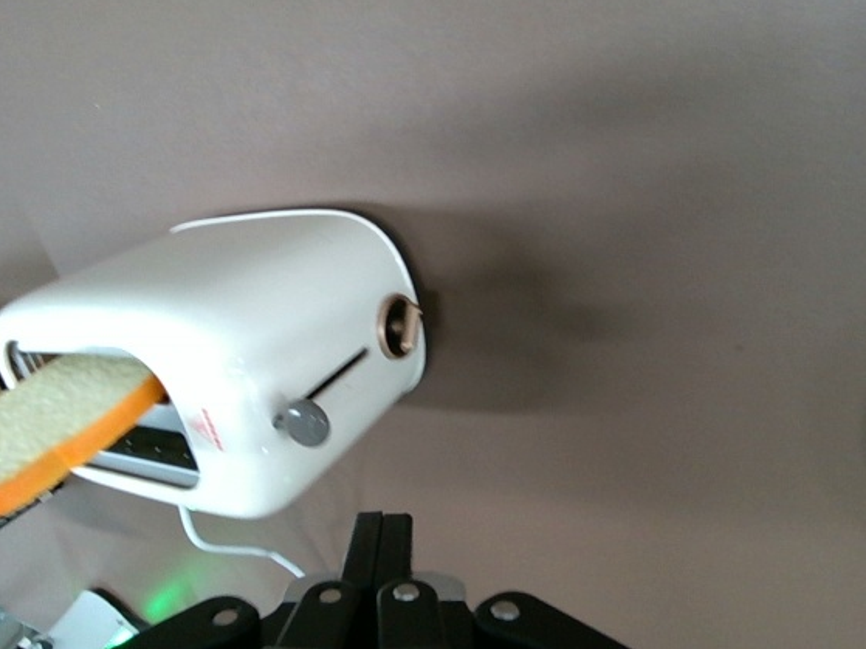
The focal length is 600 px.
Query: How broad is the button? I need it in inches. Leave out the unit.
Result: 0.9
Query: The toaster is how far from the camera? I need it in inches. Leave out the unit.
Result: 10.7
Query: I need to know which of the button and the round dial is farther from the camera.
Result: round dial
